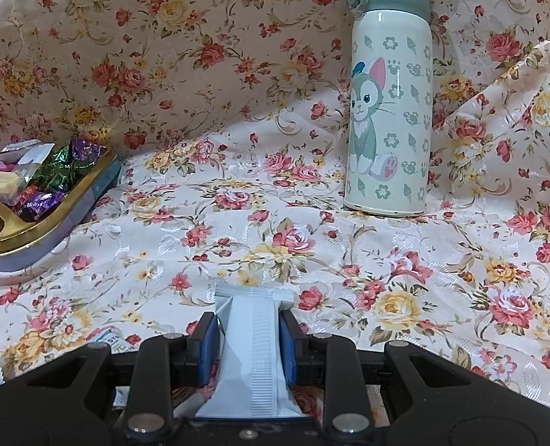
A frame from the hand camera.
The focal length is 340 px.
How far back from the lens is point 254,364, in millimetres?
110 mm
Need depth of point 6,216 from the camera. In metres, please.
0.204 m
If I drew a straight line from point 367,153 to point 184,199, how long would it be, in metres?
0.152 m
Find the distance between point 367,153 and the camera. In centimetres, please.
23.9 cm
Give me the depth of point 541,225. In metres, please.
0.195 m
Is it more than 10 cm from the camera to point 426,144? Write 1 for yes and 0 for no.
1
